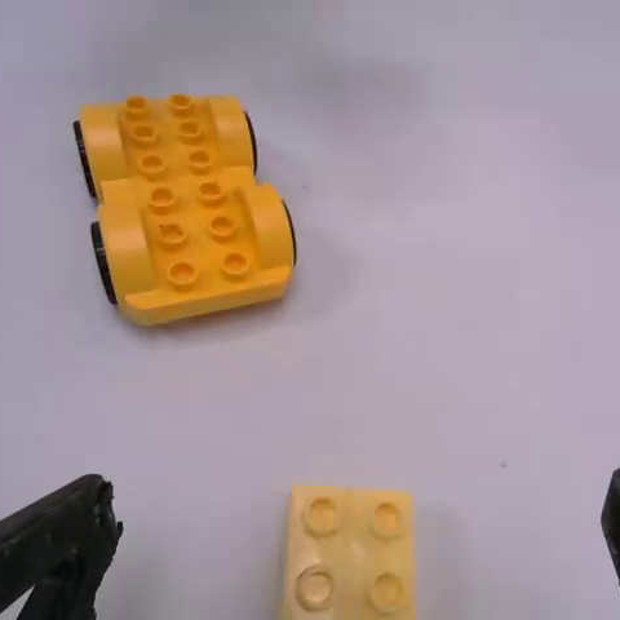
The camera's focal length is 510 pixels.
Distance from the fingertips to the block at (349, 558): 4 cm.
